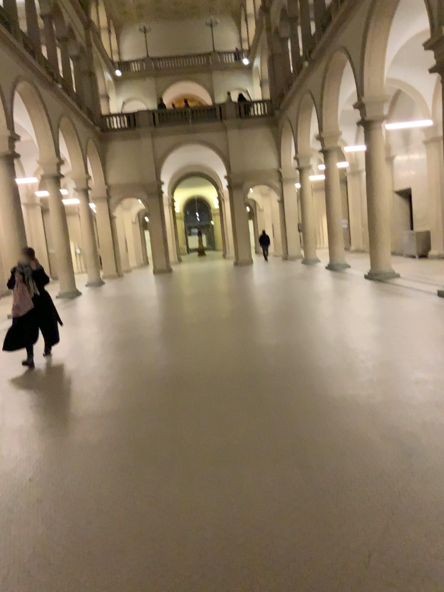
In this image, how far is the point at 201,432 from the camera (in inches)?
159

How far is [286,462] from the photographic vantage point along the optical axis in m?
3.38

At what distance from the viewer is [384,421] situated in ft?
12.9

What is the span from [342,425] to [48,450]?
2367 mm

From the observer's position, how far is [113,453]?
3797mm

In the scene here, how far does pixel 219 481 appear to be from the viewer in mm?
3211

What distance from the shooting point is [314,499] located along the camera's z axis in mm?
2891

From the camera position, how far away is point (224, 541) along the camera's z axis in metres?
2.57

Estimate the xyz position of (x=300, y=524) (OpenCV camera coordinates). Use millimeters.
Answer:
(431, 1273, 2658)

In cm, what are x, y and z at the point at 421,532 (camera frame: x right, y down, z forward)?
(102, 124, 251)

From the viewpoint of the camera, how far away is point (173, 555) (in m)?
2.50

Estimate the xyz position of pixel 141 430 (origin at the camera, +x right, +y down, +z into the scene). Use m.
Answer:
(-0.69, 1.21, 4.22)

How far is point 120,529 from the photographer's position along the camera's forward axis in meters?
2.77

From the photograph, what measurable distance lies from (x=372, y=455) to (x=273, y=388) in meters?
1.69
